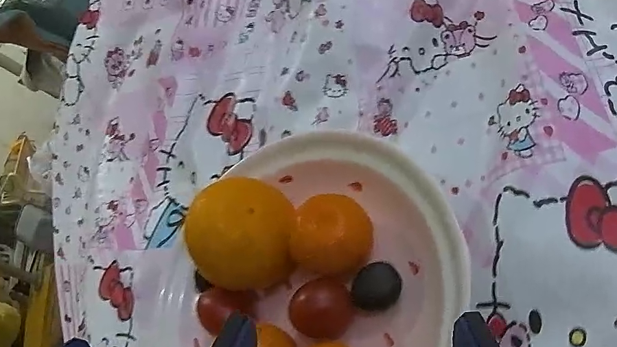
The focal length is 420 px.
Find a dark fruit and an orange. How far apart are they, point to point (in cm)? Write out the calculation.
Dark fruit: pixel (377, 286), depth ~ 19.8 cm
Orange: pixel (239, 224), depth ~ 21.1 cm
Offset in the image plane ~ 7.5 cm
Depth offset = 21.1 - 19.8 = 1.3 cm
Straight-line distance = sqrt(offset in the image plane**2 + depth offset**2) = sqrt(7.5**2 + 1.3**2) = 7.6 cm
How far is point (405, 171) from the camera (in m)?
0.205
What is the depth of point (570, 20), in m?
0.190
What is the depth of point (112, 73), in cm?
40.1
